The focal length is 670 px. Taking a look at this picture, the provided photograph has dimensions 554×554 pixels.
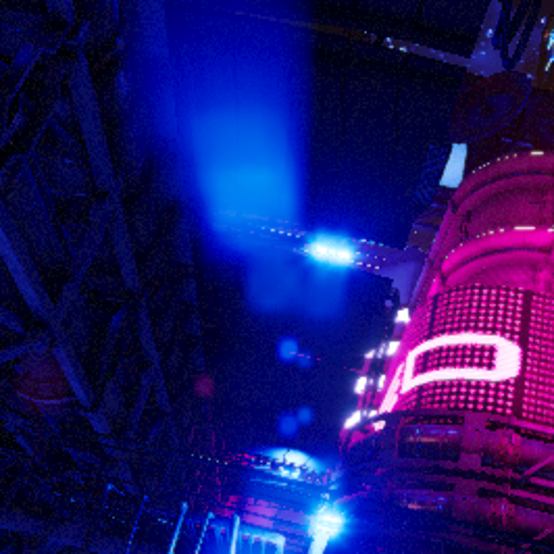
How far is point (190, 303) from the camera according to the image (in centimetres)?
1588

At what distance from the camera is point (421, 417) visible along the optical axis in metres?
25.0

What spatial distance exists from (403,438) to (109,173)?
16.8m

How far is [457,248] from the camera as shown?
32216 mm

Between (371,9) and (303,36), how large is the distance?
3.59 ft

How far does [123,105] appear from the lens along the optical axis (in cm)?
998

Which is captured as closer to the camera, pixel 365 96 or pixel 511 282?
pixel 365 96

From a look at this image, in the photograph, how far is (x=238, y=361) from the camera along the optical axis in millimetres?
18098

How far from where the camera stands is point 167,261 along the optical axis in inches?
533

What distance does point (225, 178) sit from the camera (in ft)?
42.5

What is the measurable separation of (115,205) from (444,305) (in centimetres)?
2044

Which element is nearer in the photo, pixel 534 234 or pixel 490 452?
pixel 490 452

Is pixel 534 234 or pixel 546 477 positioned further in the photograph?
pixel 534 234

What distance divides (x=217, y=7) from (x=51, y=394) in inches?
243

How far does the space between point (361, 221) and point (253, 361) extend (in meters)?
6.95

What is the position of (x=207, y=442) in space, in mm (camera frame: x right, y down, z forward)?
(-2432, 5905, 22742)

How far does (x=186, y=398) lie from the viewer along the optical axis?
18308 millimetres

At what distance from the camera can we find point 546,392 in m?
24.3

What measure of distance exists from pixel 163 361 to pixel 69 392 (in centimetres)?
457

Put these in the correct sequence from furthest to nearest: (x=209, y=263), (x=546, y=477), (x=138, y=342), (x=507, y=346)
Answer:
(x=507, y=346), (x=546, y=477), (x=209, y=263), (x=138, y=342)

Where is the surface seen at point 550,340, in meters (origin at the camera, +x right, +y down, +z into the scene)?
(10.73, 2.63, 25.68)

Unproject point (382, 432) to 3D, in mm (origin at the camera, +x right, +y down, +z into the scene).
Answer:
(3827, 5736, 23458)

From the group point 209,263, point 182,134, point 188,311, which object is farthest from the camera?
point 188,311
